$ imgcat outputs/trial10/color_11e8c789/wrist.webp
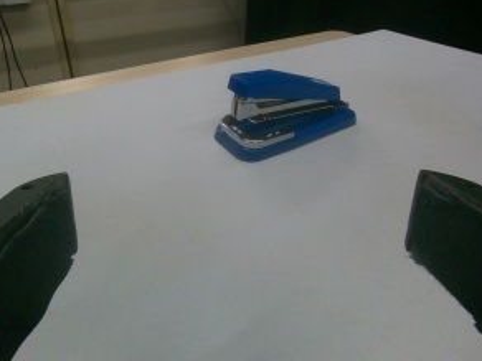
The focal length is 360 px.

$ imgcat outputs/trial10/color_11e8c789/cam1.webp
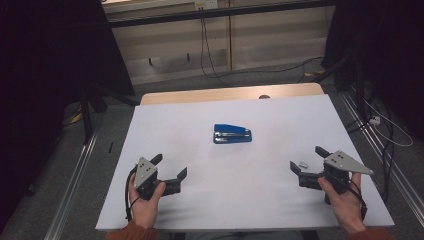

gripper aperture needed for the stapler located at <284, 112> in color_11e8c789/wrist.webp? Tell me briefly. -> Looks like 6.8 cm.
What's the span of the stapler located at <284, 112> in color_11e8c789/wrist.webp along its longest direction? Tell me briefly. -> About 11.4 cm.
